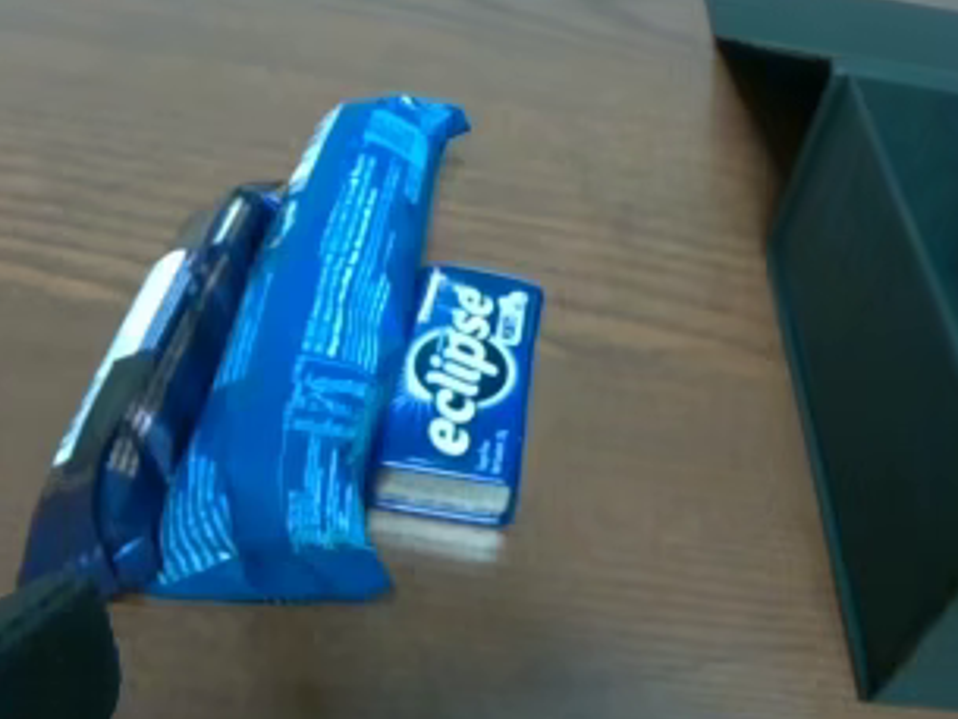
What width must the gripper clear to close on the blue packet at (450, 447)?
3.6 cm
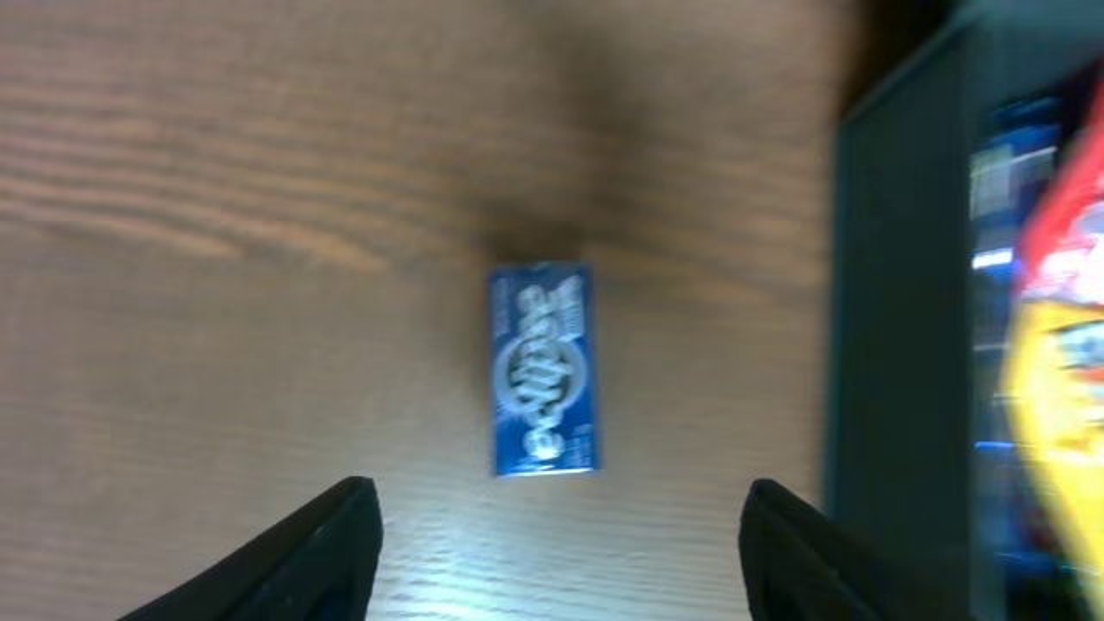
What width must the gripper clear to close on the blue Eclipse gum pack at (542, 299)?
3.7 cm
